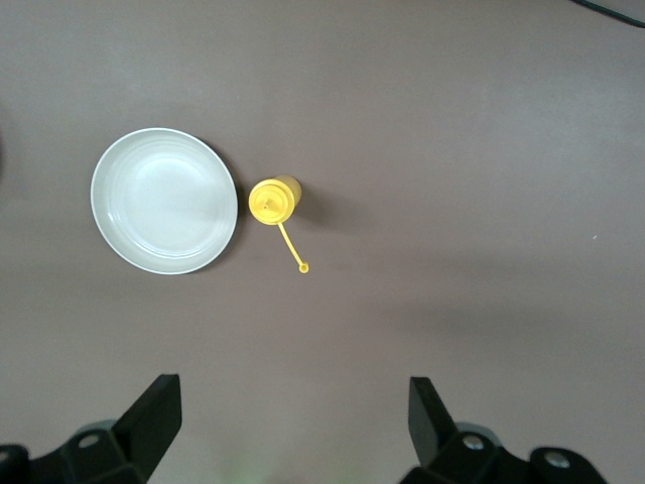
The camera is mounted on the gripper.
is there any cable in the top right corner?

yes, a bit of dark cable shows in the top right corner.

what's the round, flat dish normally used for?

it's normally used for serving or holding food.

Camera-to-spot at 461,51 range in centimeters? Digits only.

50.1

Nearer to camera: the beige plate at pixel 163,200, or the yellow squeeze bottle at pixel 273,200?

yellow squeeze bottle

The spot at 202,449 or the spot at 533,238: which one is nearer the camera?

spot at 533,238

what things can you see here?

there's a white plate, a yellow squeeze bottle with a cap on a strap, two black gripper parts and a bit of dark cable on a grey surface.

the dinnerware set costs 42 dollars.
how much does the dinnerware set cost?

it costs 42 dollars.

